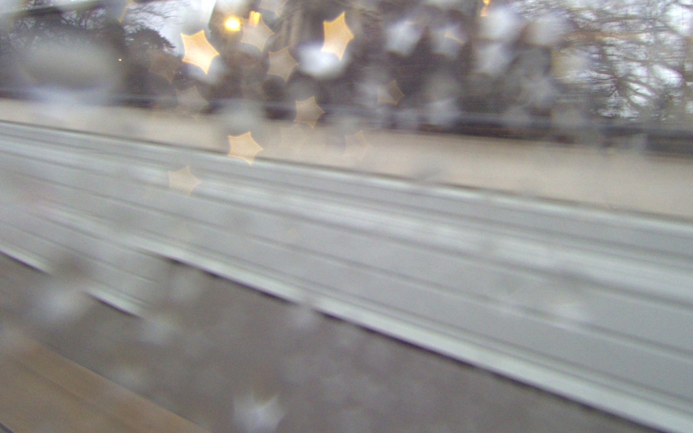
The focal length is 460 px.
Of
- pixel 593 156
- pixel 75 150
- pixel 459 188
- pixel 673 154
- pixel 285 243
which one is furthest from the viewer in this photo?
pixel 673 154

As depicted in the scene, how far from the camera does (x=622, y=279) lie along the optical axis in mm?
1837

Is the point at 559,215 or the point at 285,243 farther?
the point at 285,243

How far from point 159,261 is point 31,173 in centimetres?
208

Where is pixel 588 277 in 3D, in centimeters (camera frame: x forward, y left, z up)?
(188, -101, -24)

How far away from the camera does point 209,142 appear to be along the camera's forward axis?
45.0 ft

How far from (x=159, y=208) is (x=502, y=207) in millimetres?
2455

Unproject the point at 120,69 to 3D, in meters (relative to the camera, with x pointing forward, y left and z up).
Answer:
(4.10, 1.99, 1.24)

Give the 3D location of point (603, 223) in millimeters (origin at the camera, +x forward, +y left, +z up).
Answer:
(1900, -1076, -29)

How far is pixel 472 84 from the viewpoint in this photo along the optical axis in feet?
7.72

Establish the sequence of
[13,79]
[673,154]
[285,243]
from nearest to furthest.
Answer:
[285,243] → [13,79] → [673,154]

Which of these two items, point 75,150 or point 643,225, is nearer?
point 643,225

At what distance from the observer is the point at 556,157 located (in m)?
8.44

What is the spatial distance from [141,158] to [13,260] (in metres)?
2.14

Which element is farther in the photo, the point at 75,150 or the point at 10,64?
the point at 10,64

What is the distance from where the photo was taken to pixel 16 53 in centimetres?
528

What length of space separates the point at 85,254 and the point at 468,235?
3.19 meters

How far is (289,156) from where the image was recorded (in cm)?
1205

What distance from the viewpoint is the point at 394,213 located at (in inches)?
93.9

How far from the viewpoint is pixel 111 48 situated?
14.1ft

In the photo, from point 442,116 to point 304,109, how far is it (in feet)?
31.0

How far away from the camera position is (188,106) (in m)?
14.8

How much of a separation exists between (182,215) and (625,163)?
24.5 feet
